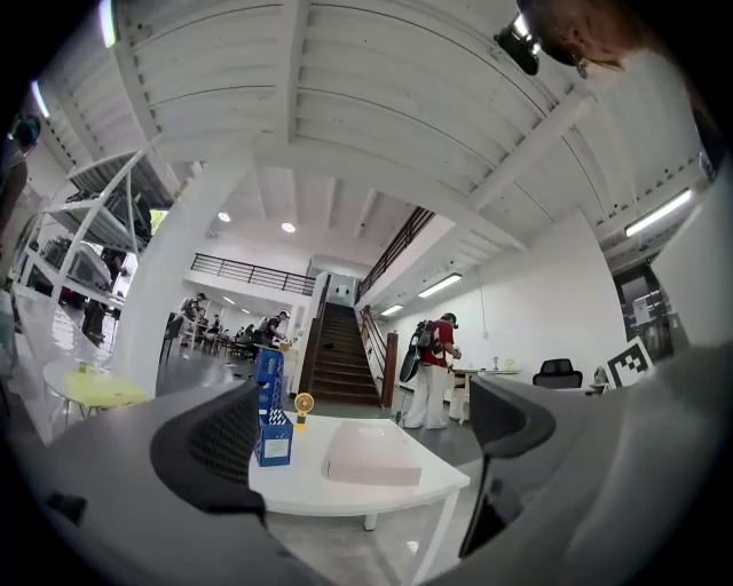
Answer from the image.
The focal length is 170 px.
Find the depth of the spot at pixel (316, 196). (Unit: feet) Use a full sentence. Measured from the camera, the spot at pixel (316, 196) is 20.6 ft away.
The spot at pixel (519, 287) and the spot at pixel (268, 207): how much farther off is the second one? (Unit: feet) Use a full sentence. The depth of the spot at pixel (268, 207) exceeds that of the spot at pixel (519, 287) by 14.8 ft.
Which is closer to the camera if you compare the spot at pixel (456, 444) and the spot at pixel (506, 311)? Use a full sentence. In the comparison between the spot at pixel (456, 444) and the spot at pixel (506, 311), the closer to the camera is the spot at pixel (456, 444).
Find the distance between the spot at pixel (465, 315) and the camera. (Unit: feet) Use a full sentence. The distance from the camera to the spot at pixel (465, 315) comes out to 10.1 ft.
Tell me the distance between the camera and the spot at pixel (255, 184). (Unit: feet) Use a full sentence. The range from the camera to the spot at pixel (255, 184) is 17.1 ft.
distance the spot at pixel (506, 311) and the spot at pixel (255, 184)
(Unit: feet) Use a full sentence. A straight line from the spot at pixel (506, 311) to the spot at pixel (255, 184) would be 27.2 ft long.
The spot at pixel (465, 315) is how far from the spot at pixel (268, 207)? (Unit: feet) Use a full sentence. The segment joining the spot at pixel (268, 207) and the spot at pixel (465, 315) has a length of 27.4 ft.
